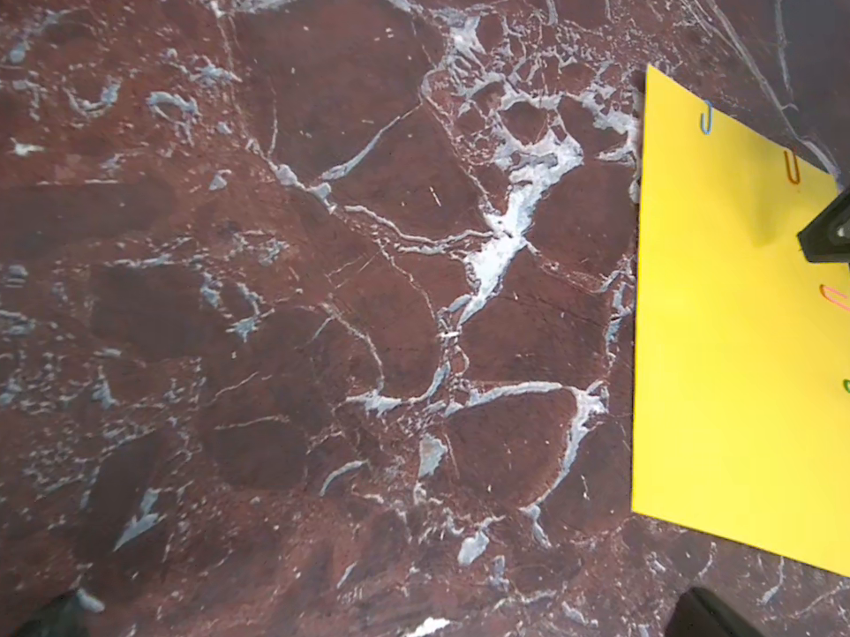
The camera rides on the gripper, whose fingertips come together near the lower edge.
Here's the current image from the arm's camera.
depth from camera for the yellow paper sheet @ 755,459
In mm, please.
Answer: Approximately 262 mm
The yellow paper sheet @ 755,459 sits on which side of the fingers, left or right?
Answer: Right
